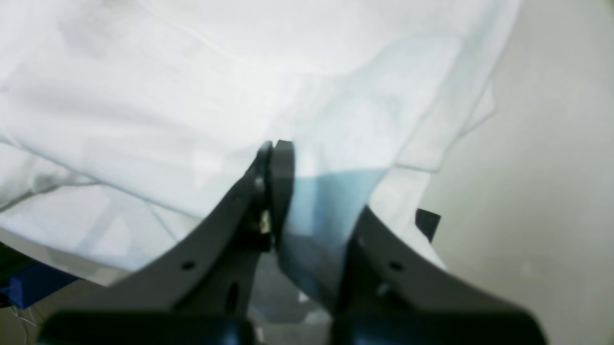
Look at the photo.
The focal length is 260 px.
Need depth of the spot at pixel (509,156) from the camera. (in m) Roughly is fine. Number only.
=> 0.13
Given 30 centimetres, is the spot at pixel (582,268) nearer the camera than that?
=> yes
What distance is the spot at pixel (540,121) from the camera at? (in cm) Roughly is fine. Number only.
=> 12
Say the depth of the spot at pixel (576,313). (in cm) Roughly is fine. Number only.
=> 13
